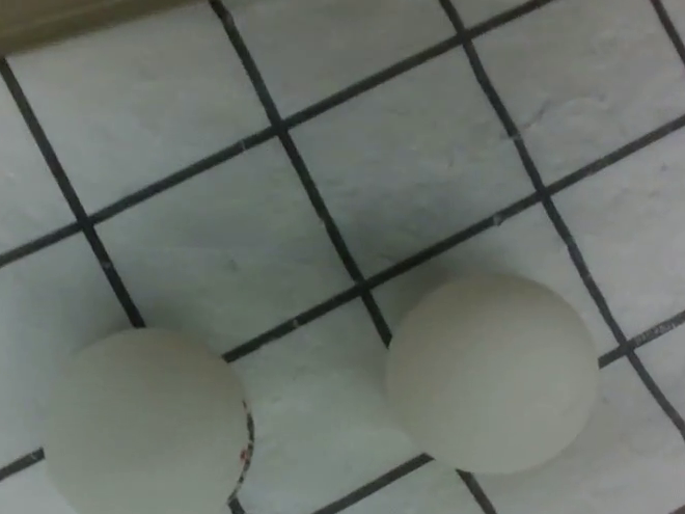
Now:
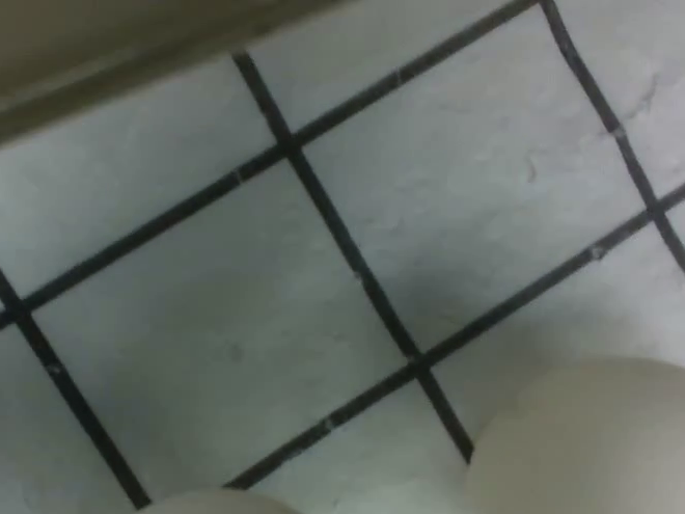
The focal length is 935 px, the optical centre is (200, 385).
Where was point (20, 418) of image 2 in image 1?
[80, 296]
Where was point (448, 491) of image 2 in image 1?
[380, 379]
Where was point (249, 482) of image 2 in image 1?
[236, 356]
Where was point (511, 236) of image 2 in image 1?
[434, 203]
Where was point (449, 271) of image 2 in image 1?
[388, 223]
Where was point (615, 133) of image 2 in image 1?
[514, 137]
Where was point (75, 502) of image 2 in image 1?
[114, 357]
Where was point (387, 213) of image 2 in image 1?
[346, 179]
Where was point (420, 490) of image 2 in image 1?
[360, 376]
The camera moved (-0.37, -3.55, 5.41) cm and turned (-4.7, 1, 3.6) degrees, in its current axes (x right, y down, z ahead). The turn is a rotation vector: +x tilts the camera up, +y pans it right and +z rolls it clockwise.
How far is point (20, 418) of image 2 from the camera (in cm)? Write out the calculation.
Same point in image 1: (80, 296)
Lens distortion: small
Without the rotation = (80, 296) rotated by (4.7, -1, -3.6) degrees = (54, 226)
Parallax in y = 226 - 418 = -192 px
Pixels from centre = 226 - 385 = -159 px
Depth = (focal length · move down - pixels from centre · move ahead) / parallax = (935 · (-3.55) - (-159) · 5.41) / (-192) = (-3319.25 - (-860.19)) / (-192) = -2459.06 / (-192) = 12.8 cm
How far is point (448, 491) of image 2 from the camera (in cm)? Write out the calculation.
Same point in image 1: (380, 379)
Lens distortion: small
Without the rotation = (380, 379) rotated by (4.7, -1, -3.6) degrees = (361, 291)
Parallax in y = 291 - 491 = -200 px
Pixels from centre = 291 - 385 = -94 px
Depth = (focal length · move down - pixels from centre · move ahead) / parallax = (935 · (-3.55) - (-94) · 5.41) / (-200) = (-3319.25 - (-508.54)) / (-200) = -2810.71 / (-200) = 14.1 cm
